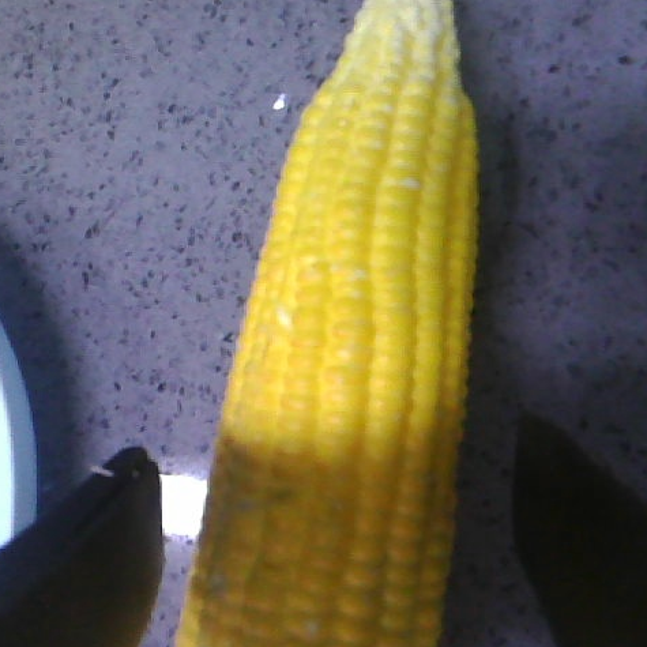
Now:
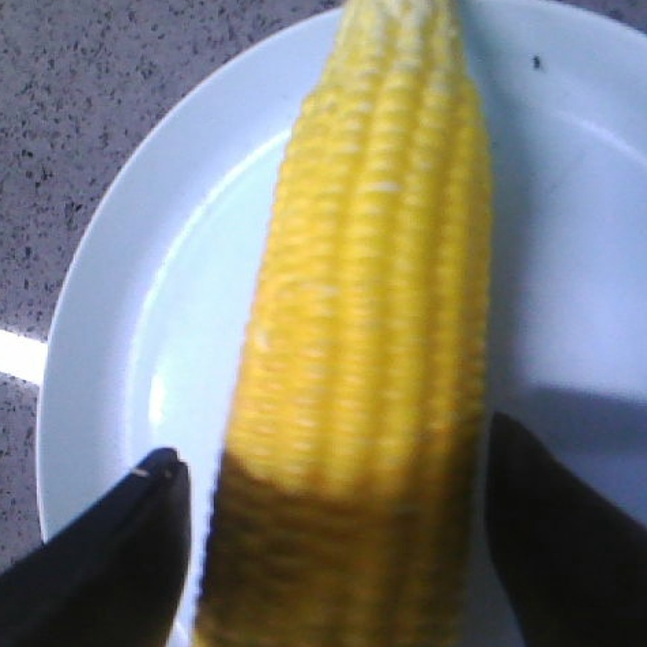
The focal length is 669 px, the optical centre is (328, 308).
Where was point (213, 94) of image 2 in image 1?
out of view
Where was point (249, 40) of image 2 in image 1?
out of view
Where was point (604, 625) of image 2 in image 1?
on the gripper
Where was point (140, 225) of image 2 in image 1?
out of view
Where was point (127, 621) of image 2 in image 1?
on the gripper
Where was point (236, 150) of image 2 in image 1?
out of view
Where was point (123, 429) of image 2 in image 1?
out of view
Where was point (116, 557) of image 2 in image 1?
on the gripper
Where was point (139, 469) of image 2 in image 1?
on the gripper
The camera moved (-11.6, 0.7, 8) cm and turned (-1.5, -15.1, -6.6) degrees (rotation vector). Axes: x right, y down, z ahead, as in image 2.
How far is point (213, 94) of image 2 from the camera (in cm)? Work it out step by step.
Match in image 1: out of view, so can't triangulate
Depth: about 16.8 cm
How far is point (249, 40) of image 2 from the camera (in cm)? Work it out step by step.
Match in image 1: out of view, so can't triangulate
Depth: about 19.0 cm
